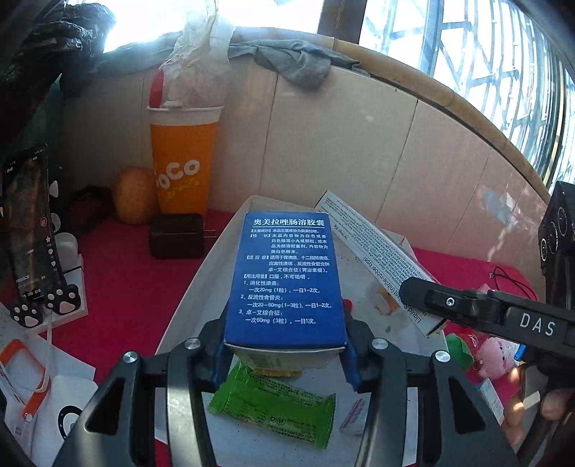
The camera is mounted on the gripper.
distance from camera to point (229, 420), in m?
Depth: 0.125m.
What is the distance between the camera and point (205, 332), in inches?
Point (205, 332) sits about 3.5in away.
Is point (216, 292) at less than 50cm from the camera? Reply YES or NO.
YES
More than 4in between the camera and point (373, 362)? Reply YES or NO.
NO
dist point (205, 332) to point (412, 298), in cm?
Around 12.1cm, point to point.
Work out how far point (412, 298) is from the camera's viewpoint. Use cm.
I'd estimate 12.0cm.
